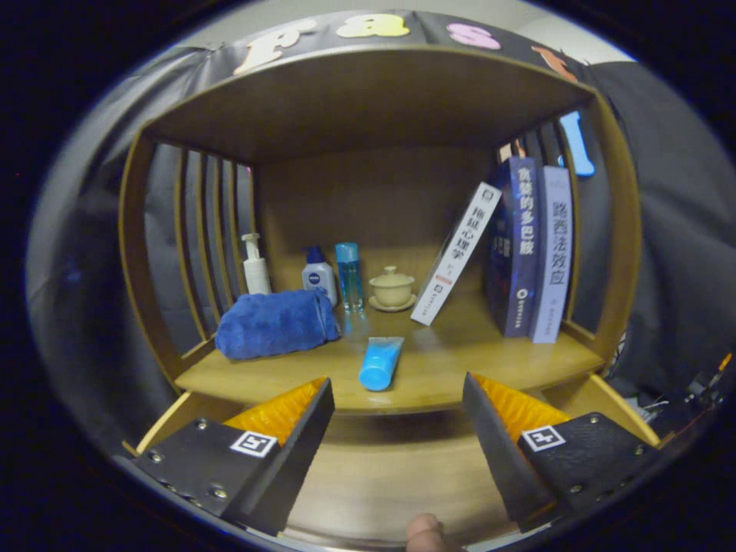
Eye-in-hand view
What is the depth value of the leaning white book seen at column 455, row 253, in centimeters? 35.0 cm
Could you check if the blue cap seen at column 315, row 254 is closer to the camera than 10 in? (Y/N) N
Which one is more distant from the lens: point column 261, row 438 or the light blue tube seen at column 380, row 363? The light blue tube seen at column 380, row 363
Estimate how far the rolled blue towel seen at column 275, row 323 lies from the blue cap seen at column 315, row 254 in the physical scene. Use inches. 8.8 in
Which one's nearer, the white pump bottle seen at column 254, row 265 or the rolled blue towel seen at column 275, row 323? The rolled blue towel
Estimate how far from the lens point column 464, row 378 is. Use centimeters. 23.9 cm
